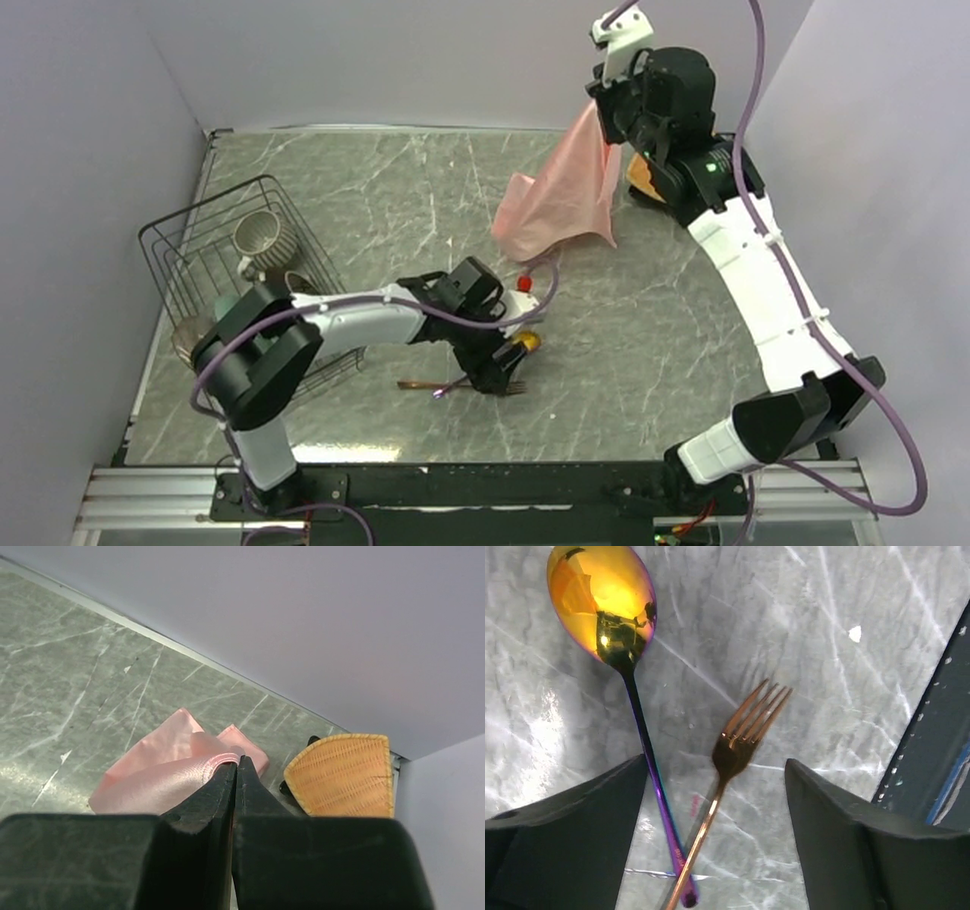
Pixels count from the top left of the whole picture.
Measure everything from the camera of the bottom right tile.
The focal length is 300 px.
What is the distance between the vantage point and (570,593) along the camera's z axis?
0.106m

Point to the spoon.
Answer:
(602,603)

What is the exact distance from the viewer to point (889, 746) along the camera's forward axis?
8.13 inches

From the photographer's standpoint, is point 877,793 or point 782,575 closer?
point 782,575

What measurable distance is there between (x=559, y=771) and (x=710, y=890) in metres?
0.121

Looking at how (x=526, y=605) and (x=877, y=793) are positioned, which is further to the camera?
(x=877, y=793)

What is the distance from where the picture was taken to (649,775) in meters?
0.157

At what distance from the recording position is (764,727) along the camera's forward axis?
6.65 inches

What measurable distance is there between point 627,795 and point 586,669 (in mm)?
60

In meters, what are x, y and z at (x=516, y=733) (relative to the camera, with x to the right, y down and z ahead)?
(-0.095, 0.001, 0.132)

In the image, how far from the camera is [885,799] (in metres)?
0.219

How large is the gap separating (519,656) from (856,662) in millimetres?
175

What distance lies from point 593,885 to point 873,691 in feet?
0.596

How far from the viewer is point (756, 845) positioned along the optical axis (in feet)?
0.638

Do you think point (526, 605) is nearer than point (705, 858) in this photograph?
Yes

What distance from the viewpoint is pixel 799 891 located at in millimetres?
221

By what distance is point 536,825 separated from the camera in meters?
0.066

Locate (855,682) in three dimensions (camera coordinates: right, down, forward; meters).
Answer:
(0.080, -0.029, 0.182)
